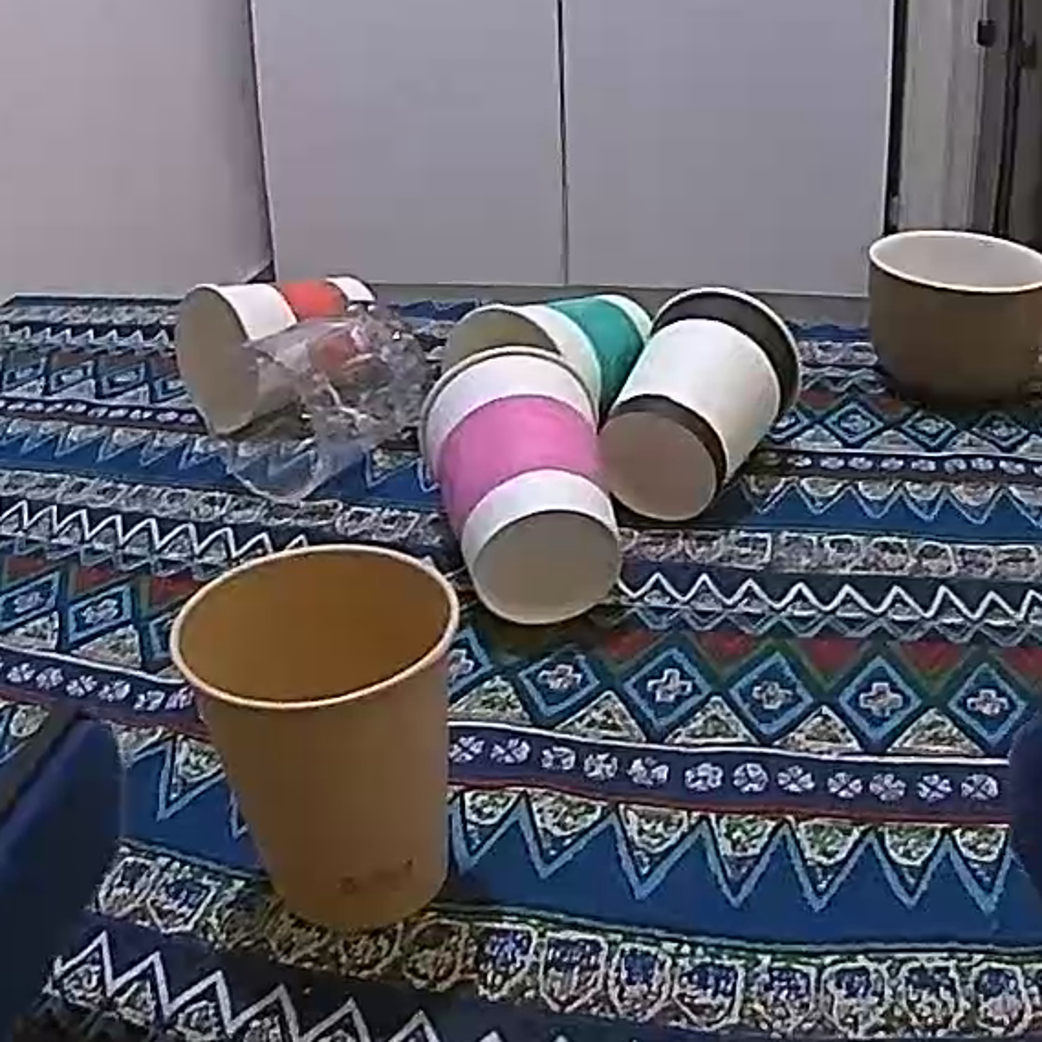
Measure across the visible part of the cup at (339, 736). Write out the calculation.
Physical size ~ 5.6 cm
Edges: (207, 731), (445, 741)
Size in pixels = sqrt((445 - 207)**2 + (741 - 731)**2) = 238 px
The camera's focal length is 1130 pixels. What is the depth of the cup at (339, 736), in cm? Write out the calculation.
Distance from the camera = focal length * physical size / size in pixels = 1130 * 5.6 / 238 = 26.6 cm
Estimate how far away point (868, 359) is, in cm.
61.2
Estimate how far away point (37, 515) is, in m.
0.474
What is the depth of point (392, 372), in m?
0.511
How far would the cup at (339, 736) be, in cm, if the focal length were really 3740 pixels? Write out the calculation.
Distance from the camera = focal length * physical size / size in pixels = 3740 * 5.6 / 238 = 88.0 cm
